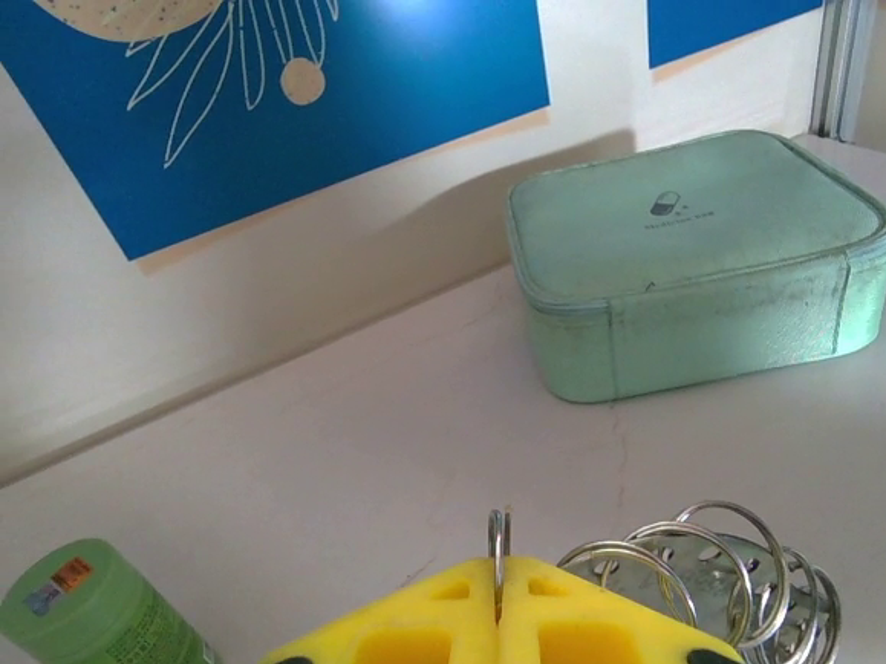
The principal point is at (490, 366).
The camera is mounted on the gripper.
<question>from the fingertips to the green cylinder, what's the x, y, z offset in centimetres? axes are x forward, y left, z up.</question>
<answer>(15.9, 17.5, -6.9)</answer>
